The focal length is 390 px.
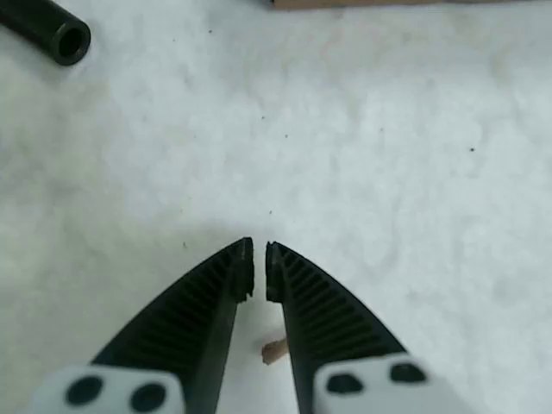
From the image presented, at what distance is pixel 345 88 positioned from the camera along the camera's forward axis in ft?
0.445

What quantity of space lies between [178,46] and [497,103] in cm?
11.3

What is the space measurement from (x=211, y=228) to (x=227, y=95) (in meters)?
0.047

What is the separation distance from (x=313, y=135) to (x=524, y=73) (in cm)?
7.5

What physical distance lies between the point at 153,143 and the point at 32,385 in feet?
0.299

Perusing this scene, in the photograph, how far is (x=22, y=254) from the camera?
135 mm

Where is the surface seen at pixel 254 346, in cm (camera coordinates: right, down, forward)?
(-1.0, 4.7, 13.1)

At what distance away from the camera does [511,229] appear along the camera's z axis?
0.131m

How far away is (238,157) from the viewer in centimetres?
13.5

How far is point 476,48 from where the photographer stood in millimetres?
135

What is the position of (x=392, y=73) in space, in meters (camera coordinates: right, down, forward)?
(0.037, -0.047, 0.136)

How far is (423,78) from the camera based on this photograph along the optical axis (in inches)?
5.32

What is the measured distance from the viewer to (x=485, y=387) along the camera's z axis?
0.126 metres

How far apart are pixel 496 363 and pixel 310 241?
0.236 feet

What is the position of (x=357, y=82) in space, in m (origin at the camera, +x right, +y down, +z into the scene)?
(0.025, -0.044, 0.136)

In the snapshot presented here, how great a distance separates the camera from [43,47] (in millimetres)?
136

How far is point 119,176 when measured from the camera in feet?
0.448

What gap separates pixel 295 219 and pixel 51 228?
0.085m
